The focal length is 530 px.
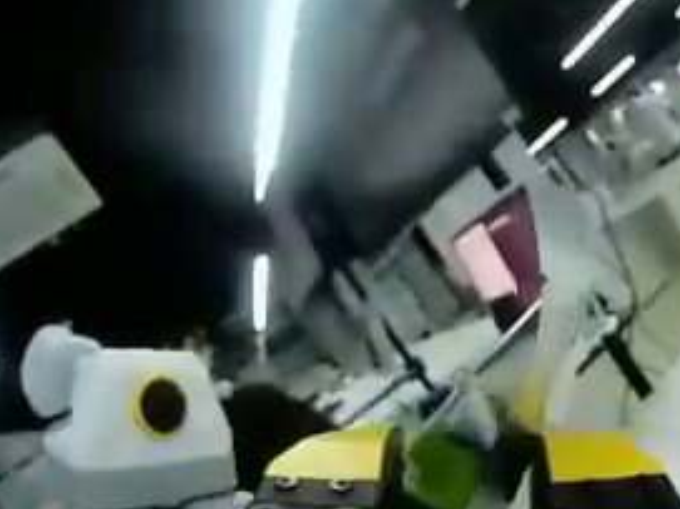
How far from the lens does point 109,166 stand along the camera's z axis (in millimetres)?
3036

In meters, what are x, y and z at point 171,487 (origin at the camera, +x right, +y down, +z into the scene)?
(-0.071, 0.093, 0.194)

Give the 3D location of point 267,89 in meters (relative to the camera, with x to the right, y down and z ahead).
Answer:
(-0.459, -0.964, 3.058)

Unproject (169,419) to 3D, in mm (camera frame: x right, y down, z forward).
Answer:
(-70, 66, 199)

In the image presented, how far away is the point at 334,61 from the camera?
3.119 feet

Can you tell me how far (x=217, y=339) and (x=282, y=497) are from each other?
15.107 ft

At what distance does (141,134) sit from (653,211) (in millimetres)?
3133

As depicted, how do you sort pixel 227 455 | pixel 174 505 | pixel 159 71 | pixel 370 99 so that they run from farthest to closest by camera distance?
1. pixel 159 71
2. pixel 370 99
3. pixel 227 455
4. pixel 174 505

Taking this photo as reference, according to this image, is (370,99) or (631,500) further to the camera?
(370,99)

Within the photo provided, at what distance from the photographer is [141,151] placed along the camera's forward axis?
10.076ft

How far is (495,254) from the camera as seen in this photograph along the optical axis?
0.89 meters

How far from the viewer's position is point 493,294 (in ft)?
3.17

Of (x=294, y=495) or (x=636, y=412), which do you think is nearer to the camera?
(x=294, y=495)

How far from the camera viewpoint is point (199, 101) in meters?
2.93

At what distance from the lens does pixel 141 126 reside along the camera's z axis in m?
2.87

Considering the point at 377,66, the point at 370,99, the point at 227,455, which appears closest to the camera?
the point at 227,455

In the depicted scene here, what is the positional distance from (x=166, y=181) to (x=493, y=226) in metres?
3.03

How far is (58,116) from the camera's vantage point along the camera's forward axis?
2.46 meters

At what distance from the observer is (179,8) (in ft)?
7.42

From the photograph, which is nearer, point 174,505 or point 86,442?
point 86,442

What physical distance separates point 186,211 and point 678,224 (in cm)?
336.2

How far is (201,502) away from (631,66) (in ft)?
19.26

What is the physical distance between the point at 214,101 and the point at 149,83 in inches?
18.77
